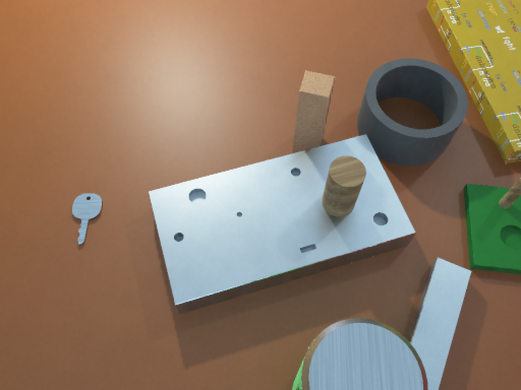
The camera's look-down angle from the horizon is 62 degrees.
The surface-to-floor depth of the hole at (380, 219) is 0.8cm.
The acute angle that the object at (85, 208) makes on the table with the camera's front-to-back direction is 1 degree.
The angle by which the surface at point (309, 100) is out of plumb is 1 degree.
